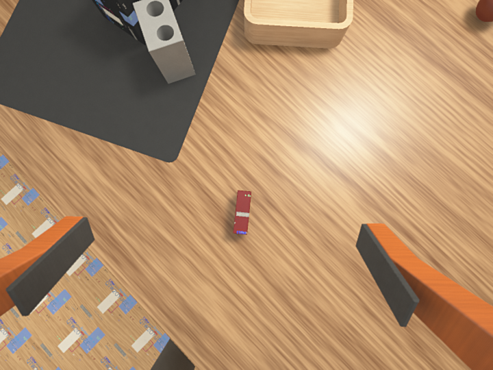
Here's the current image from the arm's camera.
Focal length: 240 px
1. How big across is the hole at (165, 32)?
0.020 m
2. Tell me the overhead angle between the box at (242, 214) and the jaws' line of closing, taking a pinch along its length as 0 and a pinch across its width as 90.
86°
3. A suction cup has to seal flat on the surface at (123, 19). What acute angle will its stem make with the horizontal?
0°
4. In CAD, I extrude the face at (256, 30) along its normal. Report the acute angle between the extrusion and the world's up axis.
90°
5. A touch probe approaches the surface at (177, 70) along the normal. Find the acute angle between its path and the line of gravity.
90°
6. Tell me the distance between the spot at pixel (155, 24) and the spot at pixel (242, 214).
0.248 m
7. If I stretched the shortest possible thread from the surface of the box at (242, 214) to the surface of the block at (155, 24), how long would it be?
0.182 m
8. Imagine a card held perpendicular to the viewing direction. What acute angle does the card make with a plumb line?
83°
